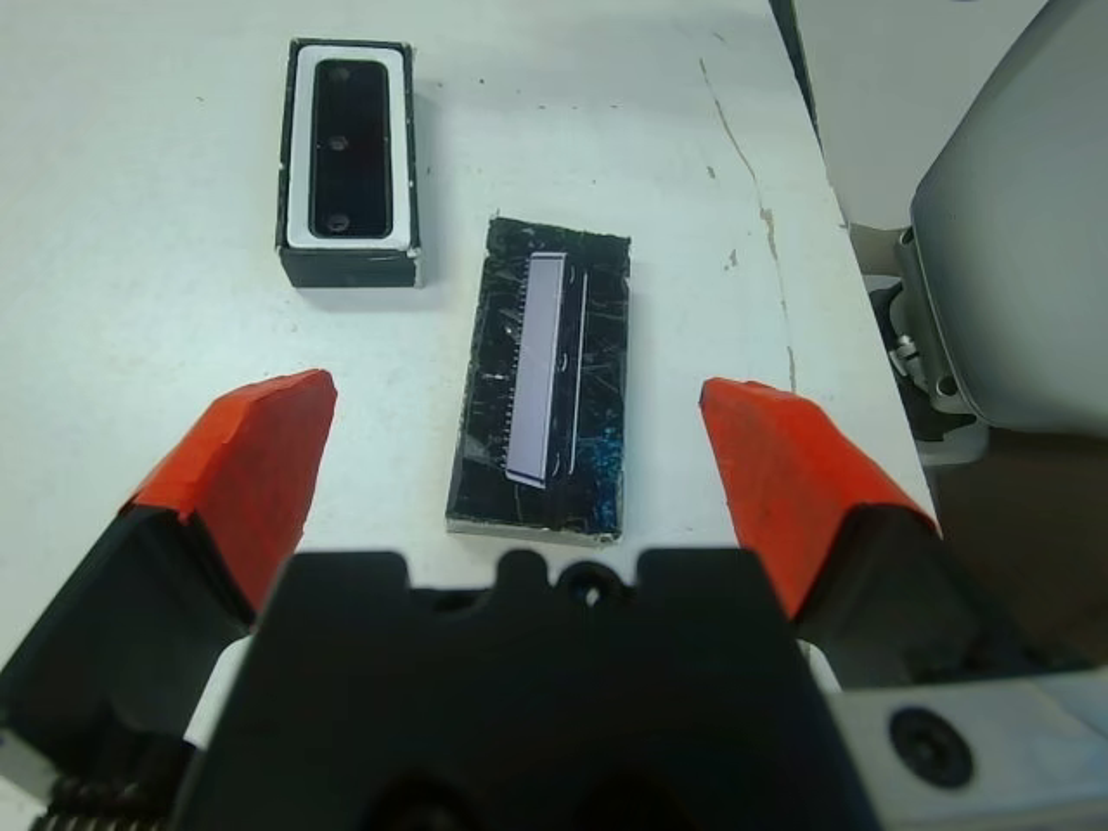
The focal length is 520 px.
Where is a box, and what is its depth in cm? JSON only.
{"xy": [296, 163], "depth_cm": 18.7}
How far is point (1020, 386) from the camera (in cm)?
20.7
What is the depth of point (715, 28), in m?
0.28
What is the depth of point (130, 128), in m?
0.21
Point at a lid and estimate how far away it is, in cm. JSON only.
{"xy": [539, 388], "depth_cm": 16.7}
